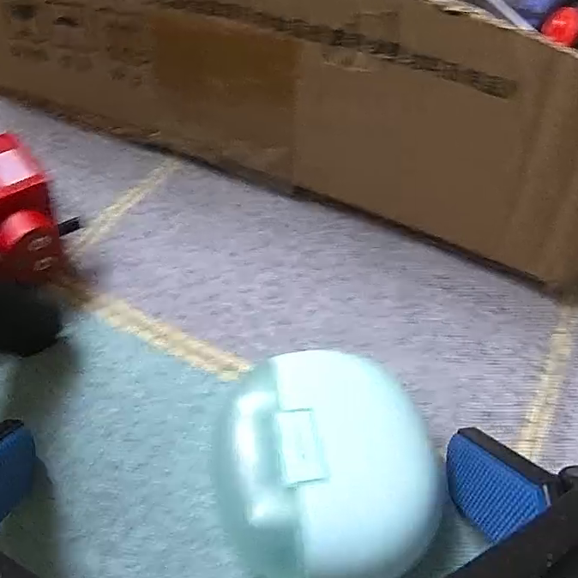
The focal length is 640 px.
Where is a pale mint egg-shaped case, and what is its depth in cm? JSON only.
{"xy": [323, 463], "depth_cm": 12.6}
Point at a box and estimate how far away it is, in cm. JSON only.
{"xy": [376, 95], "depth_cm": 17.2}
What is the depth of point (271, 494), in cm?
12.4
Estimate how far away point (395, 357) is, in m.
0.17
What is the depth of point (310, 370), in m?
0.14
